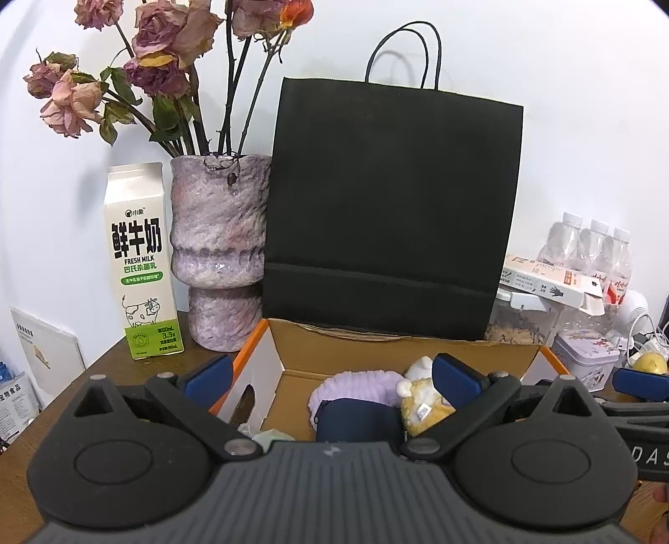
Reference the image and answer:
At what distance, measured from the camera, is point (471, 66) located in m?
0.322

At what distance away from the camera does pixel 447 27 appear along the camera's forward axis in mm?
305

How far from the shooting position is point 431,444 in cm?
6.0

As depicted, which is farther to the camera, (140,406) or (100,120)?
(100,120)

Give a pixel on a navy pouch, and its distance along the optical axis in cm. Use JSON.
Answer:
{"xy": [356, 423], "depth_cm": 22.3}

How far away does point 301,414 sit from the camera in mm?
289

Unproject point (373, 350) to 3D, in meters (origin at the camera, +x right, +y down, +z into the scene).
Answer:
(0.043, 0.075, 0.323)

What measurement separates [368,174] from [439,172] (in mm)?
70

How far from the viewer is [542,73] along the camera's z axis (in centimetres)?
30.3

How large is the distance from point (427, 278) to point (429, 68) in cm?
28.4

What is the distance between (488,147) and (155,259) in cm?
36.8

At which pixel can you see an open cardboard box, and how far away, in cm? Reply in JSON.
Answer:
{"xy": [402, 350], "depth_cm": 32.0}

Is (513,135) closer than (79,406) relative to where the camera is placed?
No

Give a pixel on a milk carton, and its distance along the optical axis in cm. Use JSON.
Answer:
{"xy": [140, 260], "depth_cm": 29.8}

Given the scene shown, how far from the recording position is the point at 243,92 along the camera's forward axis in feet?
1.210

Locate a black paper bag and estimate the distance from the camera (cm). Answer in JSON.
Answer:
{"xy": [389, 209], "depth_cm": 29.8}

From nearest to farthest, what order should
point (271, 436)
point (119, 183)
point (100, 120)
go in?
point (271, 436), point (100, 120), point (119, 183)

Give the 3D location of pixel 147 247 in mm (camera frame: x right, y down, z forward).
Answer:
(-204, -34, 299)

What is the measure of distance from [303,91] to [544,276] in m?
0.328

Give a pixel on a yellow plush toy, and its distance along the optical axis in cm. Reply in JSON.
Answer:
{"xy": [422, 408], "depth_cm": 20.5}

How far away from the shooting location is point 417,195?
0.289 m

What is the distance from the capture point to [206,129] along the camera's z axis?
392 mm
